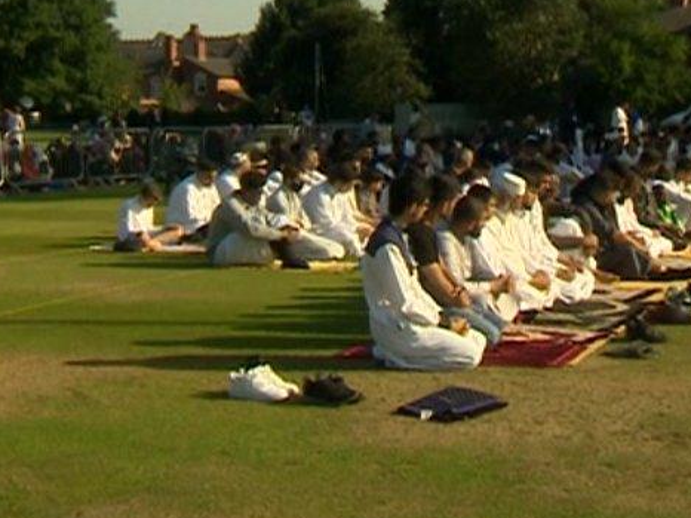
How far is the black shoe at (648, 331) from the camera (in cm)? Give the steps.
Edge pixels: (623, 326), (667, 336)
Real size across the view ≈ 36.1 cm
Apparent size = √((667 - 623)² + (336 - 326)²) = 45 px
Focal length ≈ 1620 px
Depth = focal length × real size / apparent size = 1620 × 36.1 / 45 = 1299.6 cm
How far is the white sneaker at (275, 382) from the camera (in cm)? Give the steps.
Edge pixels: (253, 389), (301, 389)
Real size across the view ≈ 31.8 cm
Apparent size = 301 - 253 = 48 px
Depth = focal length × real size / apparent size = 1620 × 31.8 / 48 = 1073.2 cm
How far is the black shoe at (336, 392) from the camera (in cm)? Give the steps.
Edge pixels: (301, 393), (362, 393)
Real size across the view ≈ 39.5 cm
Apparent size = 362 - 301 = 61 px
Depth = focal length × real size / apparent size = 1620 × 39.5 / 61 = 1049.0 cm
